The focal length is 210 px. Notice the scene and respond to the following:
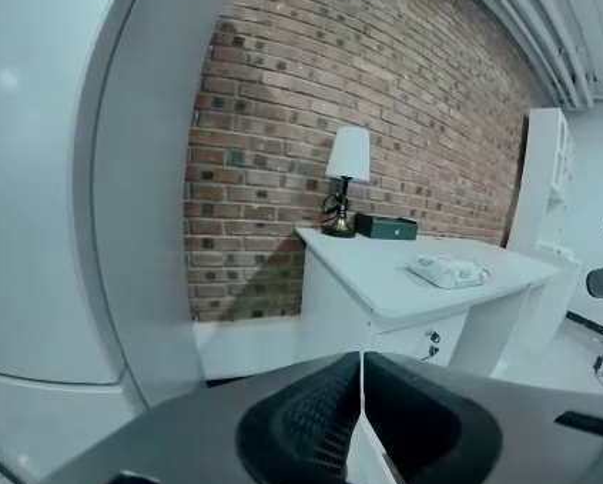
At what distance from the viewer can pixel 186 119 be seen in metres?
0.586

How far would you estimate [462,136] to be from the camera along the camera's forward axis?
101.4 centimetres

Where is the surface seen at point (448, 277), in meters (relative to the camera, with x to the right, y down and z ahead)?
(0.301, 0.075, 0.376)

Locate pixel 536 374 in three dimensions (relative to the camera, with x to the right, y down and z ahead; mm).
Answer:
(1485, 907, 739)

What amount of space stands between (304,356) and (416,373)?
916 mm

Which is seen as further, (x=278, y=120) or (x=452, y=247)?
(x=452, y=247)

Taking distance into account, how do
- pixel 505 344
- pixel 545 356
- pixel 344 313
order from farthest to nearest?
pixel 545 356 → pixel 505 344 → pixel 344 313

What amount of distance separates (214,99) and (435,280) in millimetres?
892

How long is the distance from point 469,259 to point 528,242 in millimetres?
1274

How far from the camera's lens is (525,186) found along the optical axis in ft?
3.871

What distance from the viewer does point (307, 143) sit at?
32.52 inches

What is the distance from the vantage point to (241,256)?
0.872m

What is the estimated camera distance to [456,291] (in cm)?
37.2

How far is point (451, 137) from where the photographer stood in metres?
0.997

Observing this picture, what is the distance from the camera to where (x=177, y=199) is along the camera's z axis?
2.049 ft

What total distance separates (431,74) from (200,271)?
1461 millimetres

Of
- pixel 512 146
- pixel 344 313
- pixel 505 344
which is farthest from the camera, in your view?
pixel 512 146

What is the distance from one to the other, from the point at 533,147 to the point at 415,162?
1389 millimetres

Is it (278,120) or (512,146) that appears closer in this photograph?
(278,120)

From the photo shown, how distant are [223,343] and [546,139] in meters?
2.648

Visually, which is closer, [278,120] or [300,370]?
[300,370]

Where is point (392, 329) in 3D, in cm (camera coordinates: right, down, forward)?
(18.2, 18.3, 40.0)

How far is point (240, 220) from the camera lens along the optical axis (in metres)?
0.838
